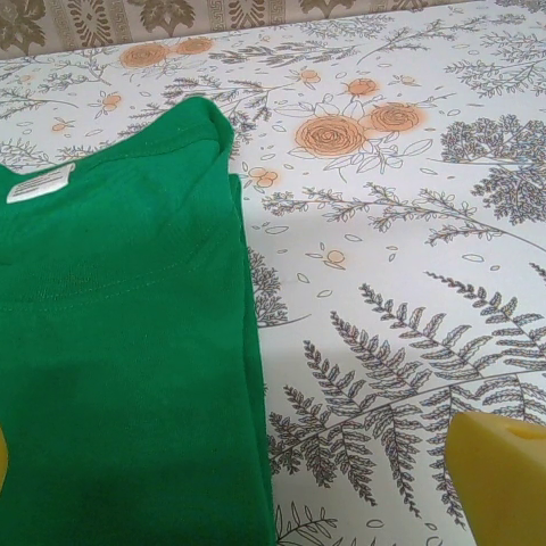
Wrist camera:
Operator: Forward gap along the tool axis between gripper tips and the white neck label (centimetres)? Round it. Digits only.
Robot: 13
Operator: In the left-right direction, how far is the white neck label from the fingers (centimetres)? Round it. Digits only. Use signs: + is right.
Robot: -8
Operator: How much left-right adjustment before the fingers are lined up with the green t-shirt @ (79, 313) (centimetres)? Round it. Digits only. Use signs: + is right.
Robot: -6
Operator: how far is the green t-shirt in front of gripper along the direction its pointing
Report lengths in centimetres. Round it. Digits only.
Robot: 8
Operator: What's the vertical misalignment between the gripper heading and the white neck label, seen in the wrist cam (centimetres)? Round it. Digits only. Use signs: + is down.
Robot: -2
